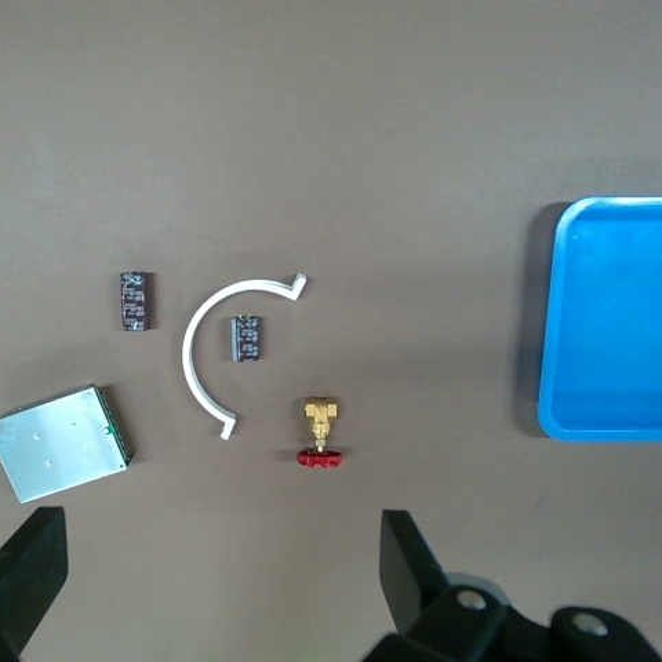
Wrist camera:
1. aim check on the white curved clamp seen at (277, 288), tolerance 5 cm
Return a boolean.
False
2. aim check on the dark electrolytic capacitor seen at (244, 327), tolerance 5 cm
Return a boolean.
True
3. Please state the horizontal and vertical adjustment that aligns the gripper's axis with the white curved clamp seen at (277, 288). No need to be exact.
Right: 3 cm, up: 8 cm
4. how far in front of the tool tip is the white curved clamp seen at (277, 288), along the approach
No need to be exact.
40 cm
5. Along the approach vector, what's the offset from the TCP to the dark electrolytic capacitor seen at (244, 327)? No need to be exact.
41 cm
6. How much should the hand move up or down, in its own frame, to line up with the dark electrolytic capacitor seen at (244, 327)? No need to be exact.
Up: 4 cm
